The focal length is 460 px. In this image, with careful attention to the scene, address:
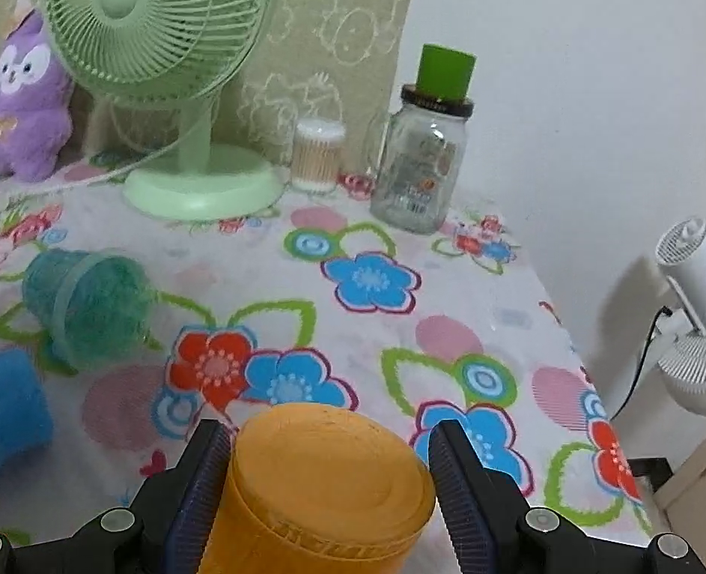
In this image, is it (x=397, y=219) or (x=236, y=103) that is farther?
(x=236, y=103)

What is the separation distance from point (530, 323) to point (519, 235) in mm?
302

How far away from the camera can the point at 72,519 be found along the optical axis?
0.174 metres

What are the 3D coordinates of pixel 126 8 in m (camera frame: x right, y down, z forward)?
(-0.163, -0.210, 0.266)

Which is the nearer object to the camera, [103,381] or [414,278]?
[103,381]

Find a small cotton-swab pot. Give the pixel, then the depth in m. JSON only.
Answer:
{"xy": [318, 157], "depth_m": 0.489}

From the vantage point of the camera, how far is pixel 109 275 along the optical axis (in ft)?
0.829

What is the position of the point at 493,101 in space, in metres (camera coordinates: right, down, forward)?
(0.180, -0.236, 0.535)

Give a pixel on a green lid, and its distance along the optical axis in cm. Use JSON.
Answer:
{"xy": [446, 73], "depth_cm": 39.1}

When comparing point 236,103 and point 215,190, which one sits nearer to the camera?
point 215,190

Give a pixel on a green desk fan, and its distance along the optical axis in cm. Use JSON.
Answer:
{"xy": [168, 49], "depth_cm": 29.1}

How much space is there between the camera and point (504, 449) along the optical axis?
263mm

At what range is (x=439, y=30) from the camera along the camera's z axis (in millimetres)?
483

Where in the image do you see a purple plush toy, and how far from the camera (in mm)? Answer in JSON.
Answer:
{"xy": [26, 101], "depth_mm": 399}

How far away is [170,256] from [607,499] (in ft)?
1.239

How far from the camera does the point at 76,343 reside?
24.7cm

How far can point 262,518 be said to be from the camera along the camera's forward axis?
87 millimetres

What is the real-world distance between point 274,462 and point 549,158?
602 mm

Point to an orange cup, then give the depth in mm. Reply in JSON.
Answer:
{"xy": [311, 536], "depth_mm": 83}

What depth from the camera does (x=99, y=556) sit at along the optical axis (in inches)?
2.24

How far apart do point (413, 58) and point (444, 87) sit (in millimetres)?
137

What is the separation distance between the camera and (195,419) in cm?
24.1
